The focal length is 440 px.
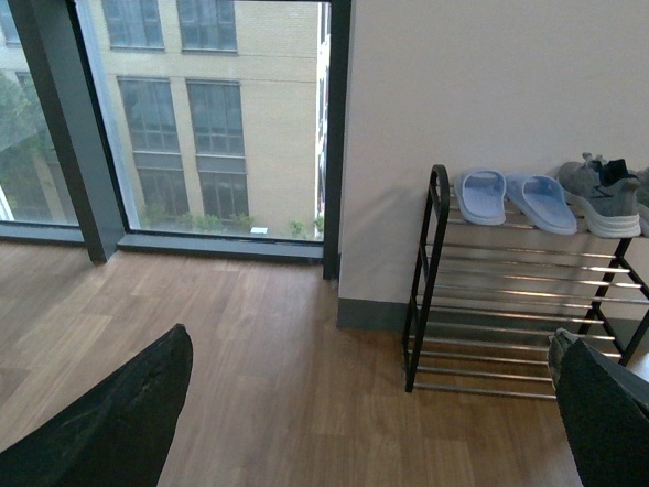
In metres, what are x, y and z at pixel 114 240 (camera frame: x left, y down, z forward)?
(0.804, -0.010, 1.679)

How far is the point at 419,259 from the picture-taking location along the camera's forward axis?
1.052m

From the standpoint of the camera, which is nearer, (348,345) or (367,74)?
(367,74)

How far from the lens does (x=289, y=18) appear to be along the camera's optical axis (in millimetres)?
1301

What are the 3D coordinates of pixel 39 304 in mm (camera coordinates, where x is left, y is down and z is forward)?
(887, 190, 1358)

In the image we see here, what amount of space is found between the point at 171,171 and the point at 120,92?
1.021ft

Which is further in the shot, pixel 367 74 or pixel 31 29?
pixel 31 29

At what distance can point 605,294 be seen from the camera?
1.064 meters

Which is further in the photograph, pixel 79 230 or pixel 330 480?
pixel 79 230

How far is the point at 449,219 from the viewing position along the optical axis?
954 mm

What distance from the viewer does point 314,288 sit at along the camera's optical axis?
1.390m

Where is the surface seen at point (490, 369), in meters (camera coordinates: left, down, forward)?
(-0.403, 0.306, 1.056)

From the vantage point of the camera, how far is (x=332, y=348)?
1.148m

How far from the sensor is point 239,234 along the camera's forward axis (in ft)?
5.642

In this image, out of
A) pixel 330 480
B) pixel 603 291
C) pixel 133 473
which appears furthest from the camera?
pixel 603 291

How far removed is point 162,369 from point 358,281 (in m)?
1.070

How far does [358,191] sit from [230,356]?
531 millimetres

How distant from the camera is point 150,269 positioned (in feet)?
5.010

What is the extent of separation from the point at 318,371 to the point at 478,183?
577 millimetres

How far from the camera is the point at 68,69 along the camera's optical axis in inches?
54.21

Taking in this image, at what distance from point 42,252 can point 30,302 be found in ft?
1.051

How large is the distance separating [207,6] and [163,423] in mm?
1486

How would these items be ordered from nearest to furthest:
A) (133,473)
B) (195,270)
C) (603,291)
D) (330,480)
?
1. (133,473)
2. (330,480)
3. (603,291)
4. (195,270)
